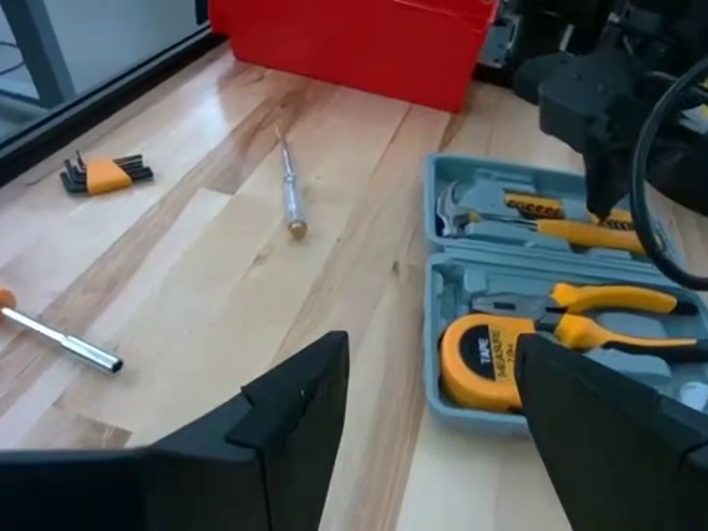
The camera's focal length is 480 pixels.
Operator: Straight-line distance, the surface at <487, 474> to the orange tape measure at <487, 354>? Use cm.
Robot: It comes to 6.4 centimetres.
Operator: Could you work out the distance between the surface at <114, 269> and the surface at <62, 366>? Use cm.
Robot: Roughly 7.5 centimetres.
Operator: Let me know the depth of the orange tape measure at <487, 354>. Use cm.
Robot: Roughly 26.9 centimetres from the viewpoint.
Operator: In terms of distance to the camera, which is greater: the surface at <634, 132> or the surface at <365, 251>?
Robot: The surface at <365, 251> is further away.
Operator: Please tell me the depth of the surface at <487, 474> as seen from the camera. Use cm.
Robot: 24.6 centimetres, roughly.
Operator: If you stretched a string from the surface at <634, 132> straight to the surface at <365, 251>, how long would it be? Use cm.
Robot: About 19.9 centimetres apart.
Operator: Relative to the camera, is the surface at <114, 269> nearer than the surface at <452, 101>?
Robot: yes
